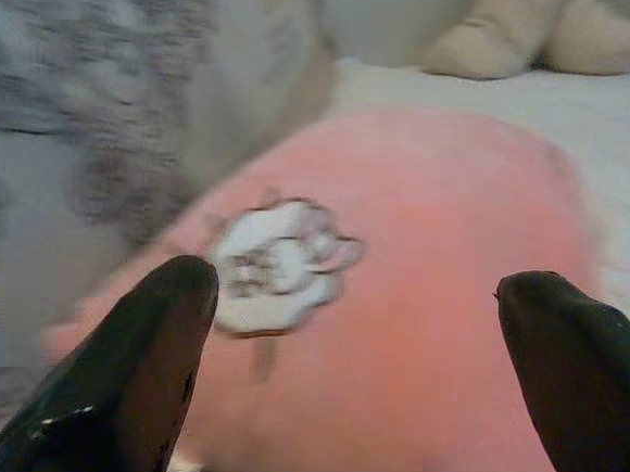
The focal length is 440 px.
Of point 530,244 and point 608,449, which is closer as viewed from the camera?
point 608,449

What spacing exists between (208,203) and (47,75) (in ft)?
0.308

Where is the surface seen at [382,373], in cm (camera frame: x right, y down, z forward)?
(2.6, 5.4, 16.8)

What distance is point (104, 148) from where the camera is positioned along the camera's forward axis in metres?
0.237

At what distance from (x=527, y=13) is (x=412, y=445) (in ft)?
3.545

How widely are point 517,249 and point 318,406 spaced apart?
0.138 metres

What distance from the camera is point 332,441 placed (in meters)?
0.159

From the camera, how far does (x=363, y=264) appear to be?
0.195 meters

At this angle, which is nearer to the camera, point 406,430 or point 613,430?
point 613,430

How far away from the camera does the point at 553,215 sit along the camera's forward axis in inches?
10.21

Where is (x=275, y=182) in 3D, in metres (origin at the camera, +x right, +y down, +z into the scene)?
(-0.022, -0.029, 0.247)

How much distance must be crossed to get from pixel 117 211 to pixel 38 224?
54 mm

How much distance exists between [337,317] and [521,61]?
3.406ft

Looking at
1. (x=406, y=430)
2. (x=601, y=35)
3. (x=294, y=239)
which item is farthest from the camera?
(x=601, y=35)

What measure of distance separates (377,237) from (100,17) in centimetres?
19.7

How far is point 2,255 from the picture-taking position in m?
0.170

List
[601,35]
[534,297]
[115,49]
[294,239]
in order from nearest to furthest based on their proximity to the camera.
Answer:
[534,297], [294,239], [115,49], [601,35]

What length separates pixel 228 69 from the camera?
0.419 m

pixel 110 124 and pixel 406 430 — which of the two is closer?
pixel 406 430

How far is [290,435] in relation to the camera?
0.527 feet

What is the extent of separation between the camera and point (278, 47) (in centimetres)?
59.9

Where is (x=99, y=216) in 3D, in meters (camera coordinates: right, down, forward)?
(-0.111, -0.010, 0.226)

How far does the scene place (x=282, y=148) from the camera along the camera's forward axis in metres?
0.285
